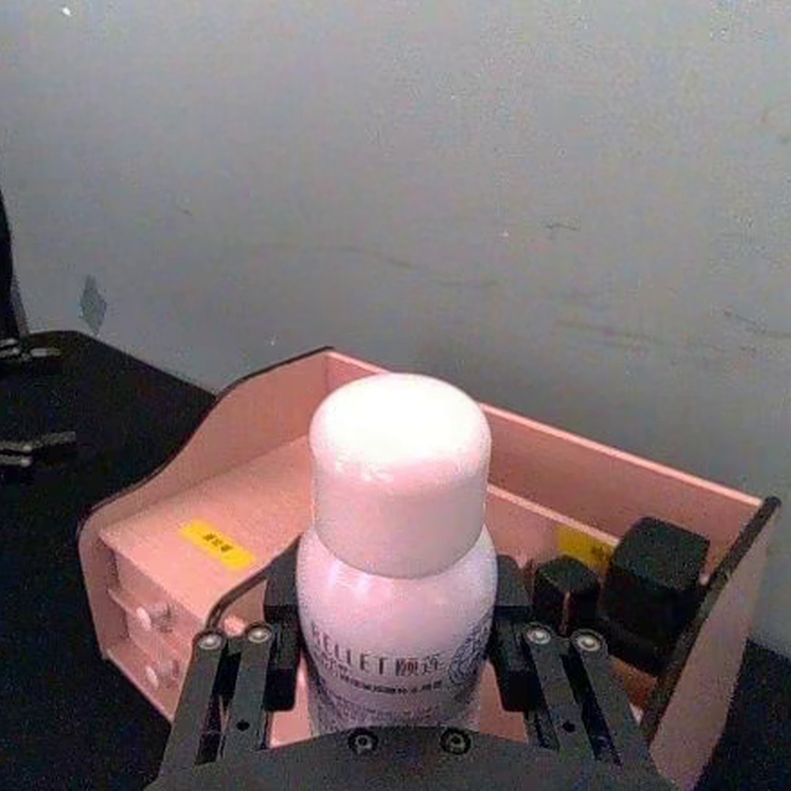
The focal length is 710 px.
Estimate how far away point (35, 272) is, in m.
0.969
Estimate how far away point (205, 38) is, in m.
0.594
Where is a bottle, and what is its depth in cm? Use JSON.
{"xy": [394, 556], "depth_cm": 12.1}
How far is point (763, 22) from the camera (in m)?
0.328
